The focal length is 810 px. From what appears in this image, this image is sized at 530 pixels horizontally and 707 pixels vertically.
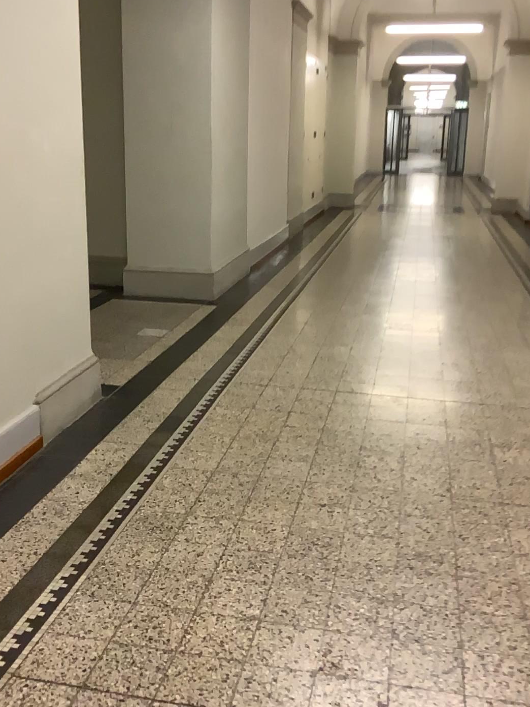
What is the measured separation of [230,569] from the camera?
9.17 feet

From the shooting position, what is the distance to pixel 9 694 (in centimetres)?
217

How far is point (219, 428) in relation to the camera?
403cm

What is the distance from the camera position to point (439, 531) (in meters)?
3.07

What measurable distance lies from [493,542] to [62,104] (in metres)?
2.67

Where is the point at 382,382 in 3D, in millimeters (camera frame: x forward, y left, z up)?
(4729, -682, -166)

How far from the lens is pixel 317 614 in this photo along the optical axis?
2.55 m

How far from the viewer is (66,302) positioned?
4.01 metres

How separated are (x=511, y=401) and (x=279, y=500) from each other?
1767 millimetres

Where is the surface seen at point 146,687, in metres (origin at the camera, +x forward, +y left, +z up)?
(2.22, 0.32, -0.89)

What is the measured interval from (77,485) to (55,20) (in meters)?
2.06

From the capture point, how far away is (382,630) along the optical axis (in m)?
2.48

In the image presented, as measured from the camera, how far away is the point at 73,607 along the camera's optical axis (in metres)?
2.56

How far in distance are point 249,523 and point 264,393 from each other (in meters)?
1.47

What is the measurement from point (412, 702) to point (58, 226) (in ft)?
8.73

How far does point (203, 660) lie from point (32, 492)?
128 cm

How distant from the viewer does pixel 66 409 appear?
160 inches

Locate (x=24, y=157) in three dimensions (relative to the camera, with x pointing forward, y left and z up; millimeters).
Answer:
(3484, 1047, 852)
